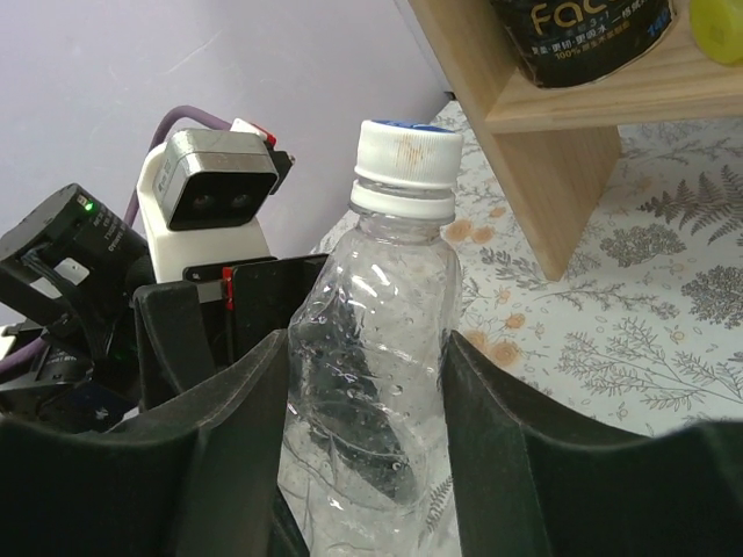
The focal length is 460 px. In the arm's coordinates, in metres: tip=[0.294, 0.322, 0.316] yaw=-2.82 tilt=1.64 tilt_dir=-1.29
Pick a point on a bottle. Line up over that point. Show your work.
Bottle: at (365, 472)
Where the gripper would land: (367, 342)
Error right in the picture ≈ -0.015 m
Error up in the picture ≈ -0.031 m
Picture right, in the arm's axes = (cos(yaw), sin(yaw)) = (cos(-2.82), sin(-2.82)) = (-0.949, -0.316)
Picture up, in the arm's axes = (-sin(yaw), cos(yaw)) = (0.316, -0.949)
Move = error right × picture right + error up × picture up = -0.015 × (-0.949, -0.316) + (-0.031) × (0.316, -0.949) = (0.004, 0.034) m
New position = tip + move = (0.294, 0.322) + (0.004, 0.034) = (0.298, 0.356) m
Length of the move = √(0.004² + 0.034²) = 0.034 m
Lined up to begin with (within 0.02 m)? 0.034 ≥ 0.02, so no
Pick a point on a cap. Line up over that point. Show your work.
Cap: at (401, 153)
Where the gripper would land: (367, 342)
Error right in the picture ≈ 0.039 m
Error up in the picture ≈ 0.018 m
Picture right, in the arm's axes = (cos(yaw), sin(yaw)) = (cos(-2.82), sin(-2.82)) = (-0.949, -0.316)
Picture up, in the arm's axes = (-sin(yaw), cos(yaw)) = (0.316, -0.949)
Move = error right × picture right + error up × picture up = 0.039 × (-0.949, -0.316) + 0.018 × (0.316, -0.949) = (-0.031, -0.029) m
New position = tip + move = (0.294, 0.322) + (-0.031, -0.029) = (0.263, 0.293) m
Length of the move = √((-0.031)² + (-0.029)²) = 0.042 m
Lined up to begin with (within 0.02 m)? 0.042 ≥ 0.02, so no
